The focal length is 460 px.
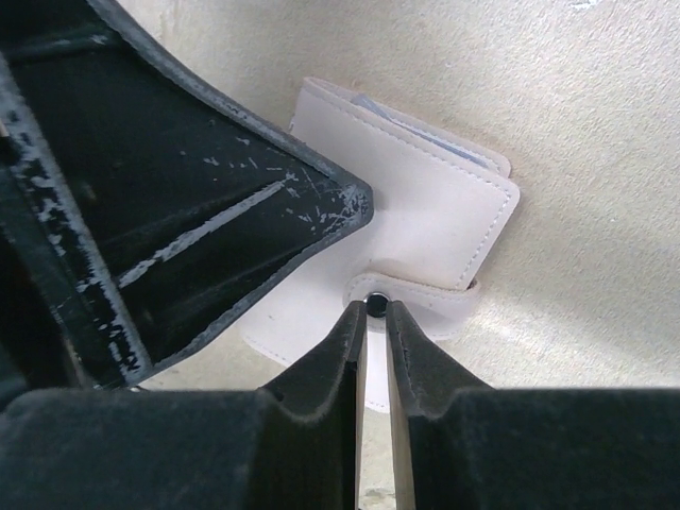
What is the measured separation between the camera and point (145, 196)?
0.097m

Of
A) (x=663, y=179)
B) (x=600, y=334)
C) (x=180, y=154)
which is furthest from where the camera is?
(x=600, y=334)

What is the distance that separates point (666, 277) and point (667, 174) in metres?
0.034

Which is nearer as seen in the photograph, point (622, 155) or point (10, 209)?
point (10, 209)

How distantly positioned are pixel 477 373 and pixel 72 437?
0.167 metres

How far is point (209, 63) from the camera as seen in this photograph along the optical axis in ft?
0.566

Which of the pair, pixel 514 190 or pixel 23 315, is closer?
pixel 23 315

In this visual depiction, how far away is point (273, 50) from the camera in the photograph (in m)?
0.162

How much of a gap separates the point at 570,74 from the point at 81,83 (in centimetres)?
12.4

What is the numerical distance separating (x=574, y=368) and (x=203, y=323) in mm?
134

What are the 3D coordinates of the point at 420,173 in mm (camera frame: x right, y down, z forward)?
(26, -26, 145)

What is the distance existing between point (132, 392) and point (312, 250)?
0.313ft

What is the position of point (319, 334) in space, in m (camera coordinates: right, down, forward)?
(-0.008, 0.031, 0.182)

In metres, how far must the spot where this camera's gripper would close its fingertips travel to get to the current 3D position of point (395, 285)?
0.014

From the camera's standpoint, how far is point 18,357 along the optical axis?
0.076 metres

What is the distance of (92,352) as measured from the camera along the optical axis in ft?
0.290

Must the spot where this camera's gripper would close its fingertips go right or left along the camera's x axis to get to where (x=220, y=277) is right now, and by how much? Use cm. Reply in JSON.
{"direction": "left", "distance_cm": 4.0}

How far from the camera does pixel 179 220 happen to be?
0.338 ft

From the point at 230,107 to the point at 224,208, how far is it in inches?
0.90

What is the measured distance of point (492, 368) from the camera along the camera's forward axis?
177 millimetres

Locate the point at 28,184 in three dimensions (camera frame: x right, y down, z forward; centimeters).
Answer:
(-4.6, -1.0, 7.2)

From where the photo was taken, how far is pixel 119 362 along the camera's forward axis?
9.2cm

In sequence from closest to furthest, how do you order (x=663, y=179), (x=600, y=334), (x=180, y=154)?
(x=180, y=154) → (x=663, y=179) → (x=600, y=334)

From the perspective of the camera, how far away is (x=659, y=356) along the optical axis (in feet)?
0.495

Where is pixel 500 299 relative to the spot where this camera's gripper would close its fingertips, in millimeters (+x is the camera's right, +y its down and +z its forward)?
(47, -2, 16)

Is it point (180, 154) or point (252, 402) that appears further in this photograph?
point (180, 154)

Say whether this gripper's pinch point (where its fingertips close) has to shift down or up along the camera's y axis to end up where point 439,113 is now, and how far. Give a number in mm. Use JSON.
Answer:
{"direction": "up", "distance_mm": 64}
